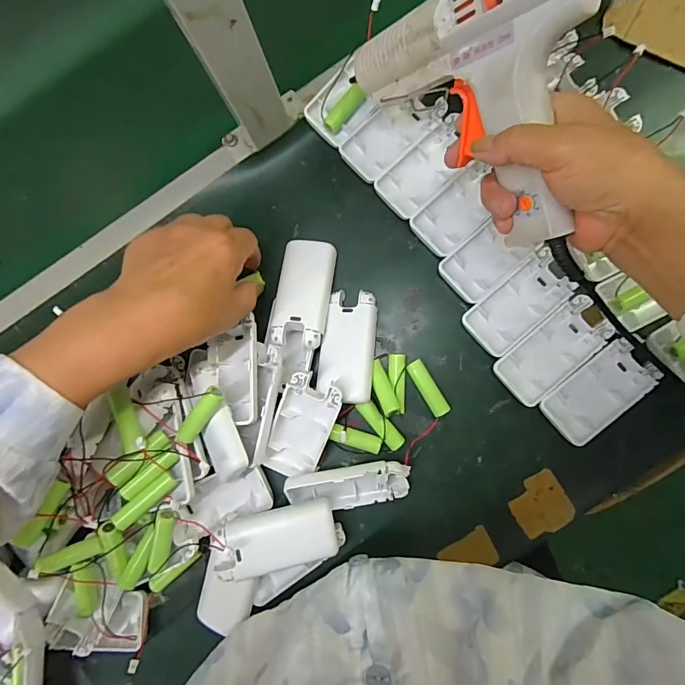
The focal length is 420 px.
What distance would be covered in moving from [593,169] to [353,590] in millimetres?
282

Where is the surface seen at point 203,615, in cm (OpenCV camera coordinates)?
(-11.6, 22.8, 34.9)

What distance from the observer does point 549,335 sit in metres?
0.35

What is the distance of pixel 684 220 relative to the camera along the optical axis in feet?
0.72

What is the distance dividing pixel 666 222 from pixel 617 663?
221 millimetres

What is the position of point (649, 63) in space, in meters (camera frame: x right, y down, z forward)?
(0.254, -0.231, 0.346)

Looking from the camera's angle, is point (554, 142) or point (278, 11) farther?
point (278, 11)

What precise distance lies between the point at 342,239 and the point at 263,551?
0.865 ft

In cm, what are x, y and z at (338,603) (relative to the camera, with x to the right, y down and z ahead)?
(-0.2, 15.8, 25.4)

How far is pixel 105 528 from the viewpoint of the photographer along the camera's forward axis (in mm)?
313

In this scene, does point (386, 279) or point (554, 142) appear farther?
point (386, 279)

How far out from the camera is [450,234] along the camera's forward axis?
14.05 inches

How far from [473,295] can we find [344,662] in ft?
0.88

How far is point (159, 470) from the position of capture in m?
0.32

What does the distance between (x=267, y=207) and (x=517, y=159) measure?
0.717 ft

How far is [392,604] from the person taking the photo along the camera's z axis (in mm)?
248

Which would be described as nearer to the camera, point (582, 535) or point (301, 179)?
point (301, 179)

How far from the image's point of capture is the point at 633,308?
1.093 feet

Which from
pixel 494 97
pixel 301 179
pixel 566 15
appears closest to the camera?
pixel 566 15

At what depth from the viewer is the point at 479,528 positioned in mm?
344

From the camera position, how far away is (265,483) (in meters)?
0.35

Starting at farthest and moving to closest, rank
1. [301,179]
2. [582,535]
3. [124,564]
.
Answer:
[582,535]
[301,179]
[124,564]

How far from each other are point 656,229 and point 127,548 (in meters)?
0.42
